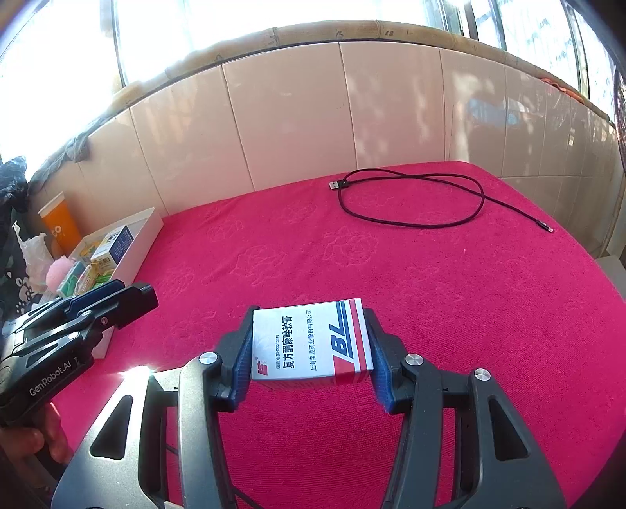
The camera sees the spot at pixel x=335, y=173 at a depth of 43.0 cm.
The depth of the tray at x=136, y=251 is 30.7 cm.
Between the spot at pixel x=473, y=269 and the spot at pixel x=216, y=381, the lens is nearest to the spot at pixel x=216, y=381.
